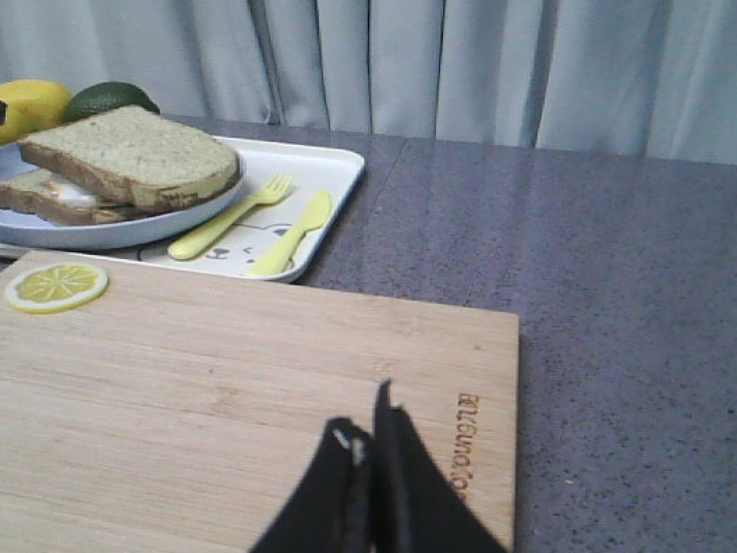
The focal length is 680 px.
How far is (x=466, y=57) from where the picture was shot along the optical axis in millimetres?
684

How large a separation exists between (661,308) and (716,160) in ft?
1.03

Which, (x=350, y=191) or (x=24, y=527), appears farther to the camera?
(x=350, y=191)

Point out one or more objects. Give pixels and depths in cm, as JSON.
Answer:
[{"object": "yellow fork", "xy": [229, 217], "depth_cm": 53.9}, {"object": "bread", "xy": [133, 153], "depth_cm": 50.9}]

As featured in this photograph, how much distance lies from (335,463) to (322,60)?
2.299 feet

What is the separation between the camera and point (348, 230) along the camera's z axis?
553 millimetres

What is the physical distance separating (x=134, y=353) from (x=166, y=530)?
0.12 meters

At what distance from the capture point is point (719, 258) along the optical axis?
0.53 metres

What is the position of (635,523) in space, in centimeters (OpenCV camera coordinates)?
(11.8, 10.9, 30.6)

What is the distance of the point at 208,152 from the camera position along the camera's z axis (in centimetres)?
52.8

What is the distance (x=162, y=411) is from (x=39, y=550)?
0.09 meters

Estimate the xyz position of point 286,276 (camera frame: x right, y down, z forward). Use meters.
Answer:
(-0.056, 0.000, 0.462)

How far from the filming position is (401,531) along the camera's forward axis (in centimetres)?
7.8

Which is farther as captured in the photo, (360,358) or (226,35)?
(226,35)

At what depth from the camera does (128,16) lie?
75.4cm

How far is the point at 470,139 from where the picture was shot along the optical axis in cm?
74.1

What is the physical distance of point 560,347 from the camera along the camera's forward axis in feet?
1.38
